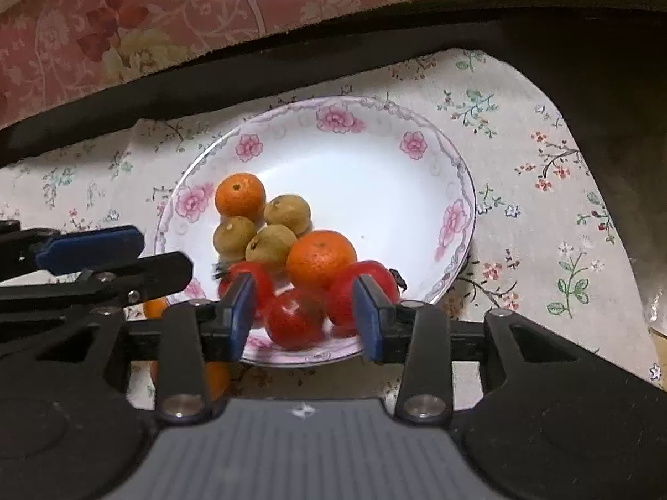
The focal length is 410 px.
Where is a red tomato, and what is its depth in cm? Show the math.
Pixel: (293, 324)
Endpoints: (266, 317), (323, 322)
Span in pixels = √((323 − 266)² + (322 − 317)²) = 57 px
Real span ≈ 2.6 cm
Depth = focal length × real span ÷ span in pixels = 410 × 2.6 ÷ 57 = 18.7 cm
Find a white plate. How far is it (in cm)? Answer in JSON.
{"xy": [382, 179], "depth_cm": 25.6}
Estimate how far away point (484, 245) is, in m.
0.21
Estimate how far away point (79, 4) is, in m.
0.31
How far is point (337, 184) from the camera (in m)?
0.27
